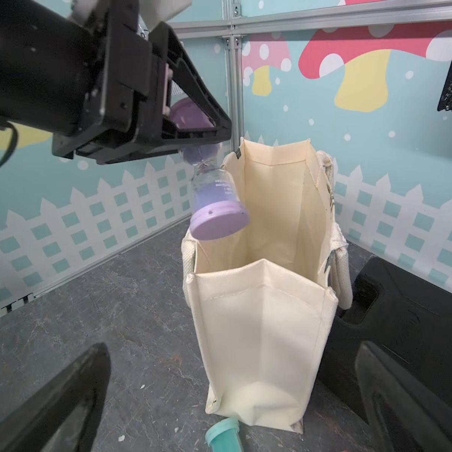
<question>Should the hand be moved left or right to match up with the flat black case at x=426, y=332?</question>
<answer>right</answer>
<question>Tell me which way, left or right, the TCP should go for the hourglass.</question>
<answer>left</answer>
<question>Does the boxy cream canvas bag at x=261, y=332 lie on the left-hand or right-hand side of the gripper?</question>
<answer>right</answer>
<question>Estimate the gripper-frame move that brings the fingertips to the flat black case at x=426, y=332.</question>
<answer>0.270 m to the right / 0.206 m down / 0.194 m forward</answer>
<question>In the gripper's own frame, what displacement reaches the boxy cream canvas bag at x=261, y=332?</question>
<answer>0.027 m to the right / 0.126 m down / 0.123 m forward</answer>
